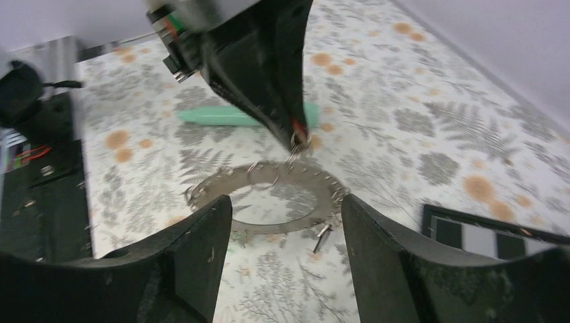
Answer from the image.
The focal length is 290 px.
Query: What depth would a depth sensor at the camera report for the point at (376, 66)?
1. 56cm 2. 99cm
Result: 1. 56cm
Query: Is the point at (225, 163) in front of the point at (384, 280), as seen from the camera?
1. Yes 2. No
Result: 2. No
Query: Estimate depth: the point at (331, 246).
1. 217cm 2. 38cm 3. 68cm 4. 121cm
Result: 2. 38cm
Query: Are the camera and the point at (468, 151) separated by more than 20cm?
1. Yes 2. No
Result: 1. Yes
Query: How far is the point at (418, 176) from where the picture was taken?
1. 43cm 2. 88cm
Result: 1. 43cm
